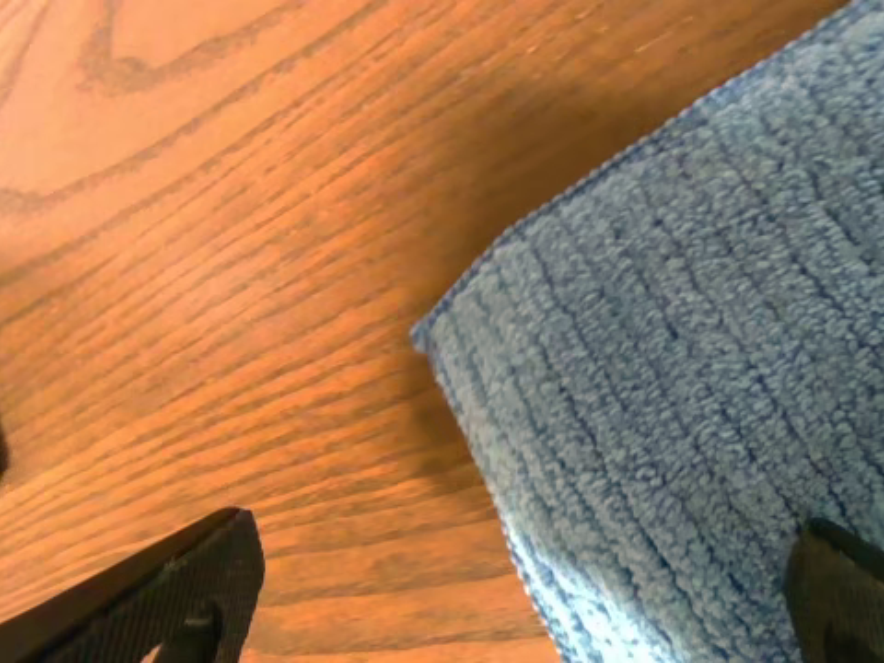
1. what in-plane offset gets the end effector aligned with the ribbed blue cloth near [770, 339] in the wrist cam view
right: 4.1 centimetres, up: 2.9 centimetres
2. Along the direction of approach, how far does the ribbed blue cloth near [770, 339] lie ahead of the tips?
~1.6 centimetres
